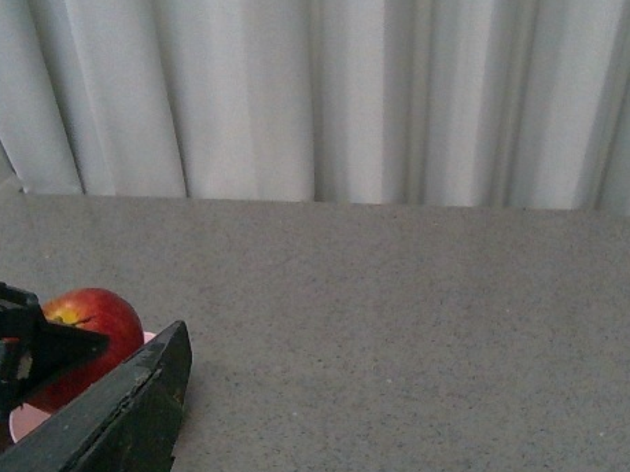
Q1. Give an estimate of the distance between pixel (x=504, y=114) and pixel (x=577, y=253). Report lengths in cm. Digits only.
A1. 19.7

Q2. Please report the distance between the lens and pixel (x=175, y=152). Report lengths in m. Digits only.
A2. 0.734

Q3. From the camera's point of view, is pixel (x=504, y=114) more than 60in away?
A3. No.

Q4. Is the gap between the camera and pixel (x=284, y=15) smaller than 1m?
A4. Yes.

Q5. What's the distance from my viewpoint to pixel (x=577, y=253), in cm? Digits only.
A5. 62.1

